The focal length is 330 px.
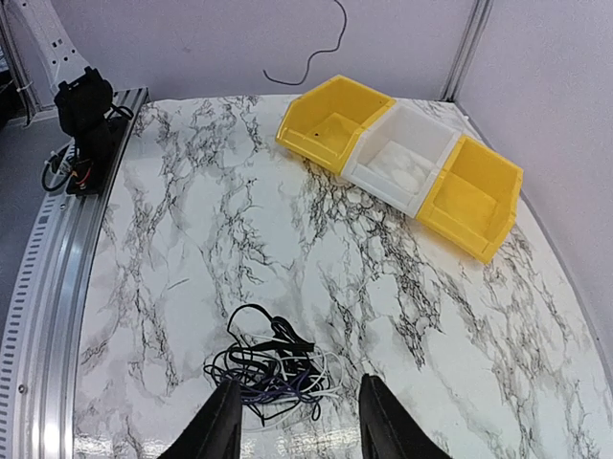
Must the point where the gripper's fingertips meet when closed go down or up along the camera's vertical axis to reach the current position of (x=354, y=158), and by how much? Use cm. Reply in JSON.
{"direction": "up", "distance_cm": 14.8}

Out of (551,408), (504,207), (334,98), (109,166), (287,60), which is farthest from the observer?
(287,60)

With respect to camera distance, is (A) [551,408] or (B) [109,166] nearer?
(A) [551,408]

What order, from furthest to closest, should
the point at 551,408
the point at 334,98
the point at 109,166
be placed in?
the point at 334,98 > the point at 109,166 > the point at 551,408

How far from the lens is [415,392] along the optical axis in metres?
0.310

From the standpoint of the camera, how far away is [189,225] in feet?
1.379

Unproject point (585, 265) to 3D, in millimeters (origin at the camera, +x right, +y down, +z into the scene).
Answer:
(474, 63, 399)

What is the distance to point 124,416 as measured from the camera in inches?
10.49

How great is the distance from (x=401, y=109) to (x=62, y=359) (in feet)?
1.986

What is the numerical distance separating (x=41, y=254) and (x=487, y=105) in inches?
34.73

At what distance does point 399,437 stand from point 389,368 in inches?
11.66

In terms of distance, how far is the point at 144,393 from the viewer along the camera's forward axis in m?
0.285

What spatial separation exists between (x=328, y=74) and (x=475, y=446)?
28.62 inches

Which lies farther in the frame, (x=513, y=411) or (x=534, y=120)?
(x=534, y=120)

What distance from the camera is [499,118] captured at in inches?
23.23

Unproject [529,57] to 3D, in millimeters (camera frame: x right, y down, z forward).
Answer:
(442, -325, 468)

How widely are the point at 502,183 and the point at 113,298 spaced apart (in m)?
0.589

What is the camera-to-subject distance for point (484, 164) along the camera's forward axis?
0.475m

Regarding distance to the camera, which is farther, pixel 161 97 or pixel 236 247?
pixel 161 97

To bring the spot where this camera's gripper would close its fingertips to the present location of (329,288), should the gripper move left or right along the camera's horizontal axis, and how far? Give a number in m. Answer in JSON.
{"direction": "right", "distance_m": 0.036}

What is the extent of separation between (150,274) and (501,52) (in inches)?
30.03

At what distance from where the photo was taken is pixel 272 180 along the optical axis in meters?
0.482

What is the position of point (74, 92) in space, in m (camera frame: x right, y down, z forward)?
(-0.320, -0.192, 0.368)

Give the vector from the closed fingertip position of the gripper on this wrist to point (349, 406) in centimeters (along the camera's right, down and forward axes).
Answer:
(5.0, 13.1, 20.5)

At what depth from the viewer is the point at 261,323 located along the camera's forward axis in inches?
13.71

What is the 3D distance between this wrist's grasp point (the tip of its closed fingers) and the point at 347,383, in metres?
0.252

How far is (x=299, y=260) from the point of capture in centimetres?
40.2
